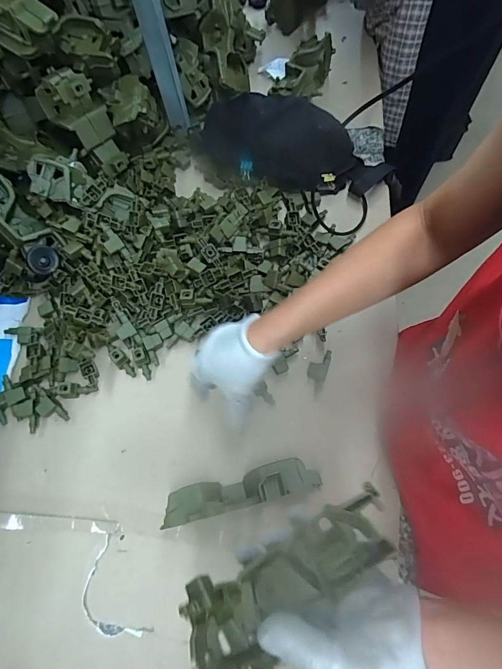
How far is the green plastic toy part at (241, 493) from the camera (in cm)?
47.9
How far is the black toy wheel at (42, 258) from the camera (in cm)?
57.6
